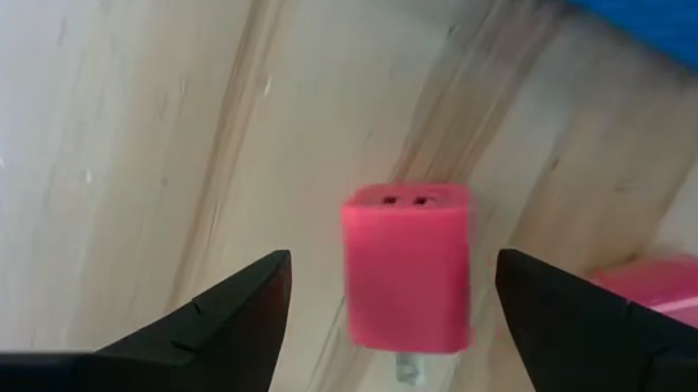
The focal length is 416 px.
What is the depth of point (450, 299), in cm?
10.5
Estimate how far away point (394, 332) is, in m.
0.109
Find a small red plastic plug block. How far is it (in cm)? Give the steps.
Pixel: (408, 265)
Edges: (345, 268), (469, 268)
Size in the image = 469 − 345 = 124 px
True size ≈ 3.2 cm
Depth = focal length × true size / size in the image = 416 × 3.2 / 124 = 10.7 cm
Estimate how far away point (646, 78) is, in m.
0.124
